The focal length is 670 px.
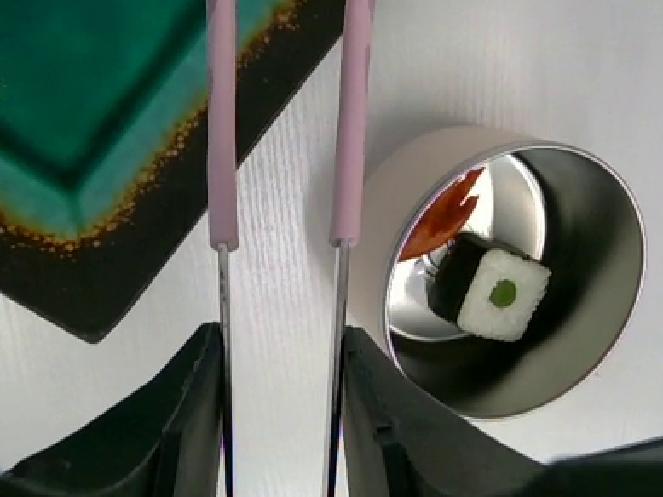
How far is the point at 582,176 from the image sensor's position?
28.1cm

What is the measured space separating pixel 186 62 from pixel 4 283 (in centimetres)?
10.7

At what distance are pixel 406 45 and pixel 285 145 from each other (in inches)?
2.64

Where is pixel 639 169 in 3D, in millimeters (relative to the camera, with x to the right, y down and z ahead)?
(155, -40, 342)

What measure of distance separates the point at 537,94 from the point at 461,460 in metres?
0.266

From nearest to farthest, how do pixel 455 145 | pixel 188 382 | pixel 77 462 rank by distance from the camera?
pixel 77 462
pixel 188 382
pixel 455 145

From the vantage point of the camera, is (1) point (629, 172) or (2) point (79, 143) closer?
(2) point (79, 143)

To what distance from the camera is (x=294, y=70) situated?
252 mm

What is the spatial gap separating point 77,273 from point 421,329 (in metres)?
0.163

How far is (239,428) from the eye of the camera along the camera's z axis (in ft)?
1.044

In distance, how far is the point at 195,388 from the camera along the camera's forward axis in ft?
0.333

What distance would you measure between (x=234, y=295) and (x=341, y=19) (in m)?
0.126

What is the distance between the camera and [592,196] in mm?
289

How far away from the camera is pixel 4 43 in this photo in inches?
9.09

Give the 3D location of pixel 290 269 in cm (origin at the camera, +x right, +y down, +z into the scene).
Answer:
(-1.9, 1.0, 30.1)

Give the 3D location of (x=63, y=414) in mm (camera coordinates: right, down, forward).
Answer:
(-120, 74, 289)

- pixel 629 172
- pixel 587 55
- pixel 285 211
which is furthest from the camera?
pixel 629 172

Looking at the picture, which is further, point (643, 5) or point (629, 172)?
point (629, 172)

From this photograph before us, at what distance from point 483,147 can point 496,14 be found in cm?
7.9

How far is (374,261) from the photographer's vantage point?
0.852 feet

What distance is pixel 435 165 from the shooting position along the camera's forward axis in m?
0.255

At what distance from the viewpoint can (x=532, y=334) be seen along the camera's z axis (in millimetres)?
321

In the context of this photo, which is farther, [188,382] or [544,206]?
[544,206]
